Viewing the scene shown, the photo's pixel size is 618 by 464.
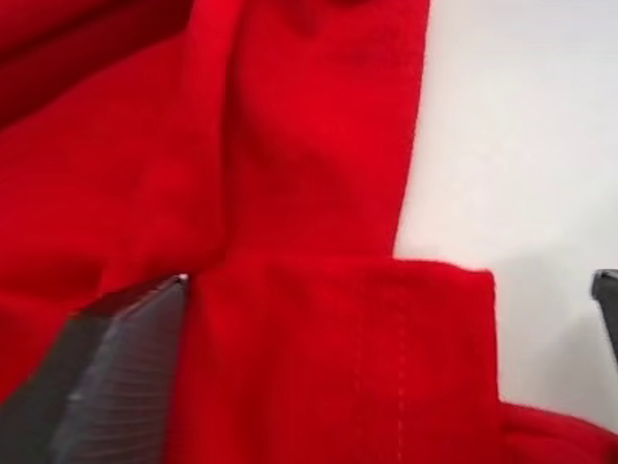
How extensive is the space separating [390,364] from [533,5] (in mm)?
95

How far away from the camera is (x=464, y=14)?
0.14 metres

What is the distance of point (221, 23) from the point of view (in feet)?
0.39

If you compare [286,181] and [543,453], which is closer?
[543,453]

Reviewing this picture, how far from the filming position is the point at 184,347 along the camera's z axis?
0.316ft

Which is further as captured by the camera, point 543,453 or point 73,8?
point 73,8

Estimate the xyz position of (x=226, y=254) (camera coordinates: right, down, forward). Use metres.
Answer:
(-0.014, 0.004, 0.107)

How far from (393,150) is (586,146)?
0.130 feet

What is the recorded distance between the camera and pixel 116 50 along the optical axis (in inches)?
5.05

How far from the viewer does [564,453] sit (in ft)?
0.26

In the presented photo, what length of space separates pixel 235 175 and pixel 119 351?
0.05 meters

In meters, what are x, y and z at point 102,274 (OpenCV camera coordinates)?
(-0.035, 0.007, 0.103)

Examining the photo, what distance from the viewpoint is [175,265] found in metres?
0.10

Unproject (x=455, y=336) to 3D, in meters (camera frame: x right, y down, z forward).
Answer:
(0.022, 0.016, 0.092)

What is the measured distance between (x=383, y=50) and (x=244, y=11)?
0.03 meters

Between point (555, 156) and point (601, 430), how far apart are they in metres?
0.06

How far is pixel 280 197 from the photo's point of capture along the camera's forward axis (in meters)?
0.11

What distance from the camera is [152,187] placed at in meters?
0.11

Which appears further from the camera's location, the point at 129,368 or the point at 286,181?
the point at 286,181

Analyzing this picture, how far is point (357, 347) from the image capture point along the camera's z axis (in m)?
0.09

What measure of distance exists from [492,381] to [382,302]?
2.0 cm
